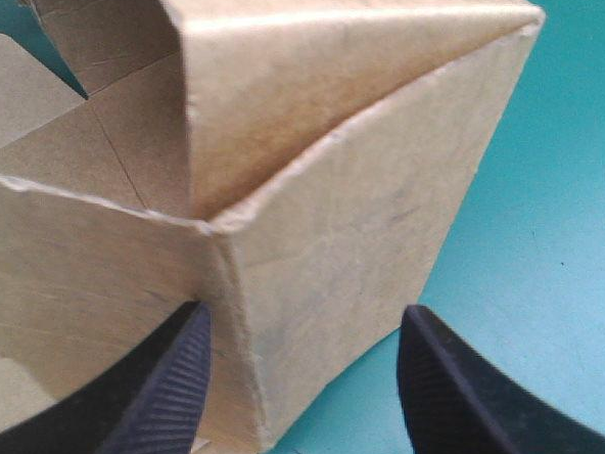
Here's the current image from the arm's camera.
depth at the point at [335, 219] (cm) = 14.0
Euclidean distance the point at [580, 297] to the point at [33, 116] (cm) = 36.3
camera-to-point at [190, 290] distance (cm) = 12.9
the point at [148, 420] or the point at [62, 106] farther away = point at [62, 106]
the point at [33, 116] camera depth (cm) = 35.0
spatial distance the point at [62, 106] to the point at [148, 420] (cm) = 33.2
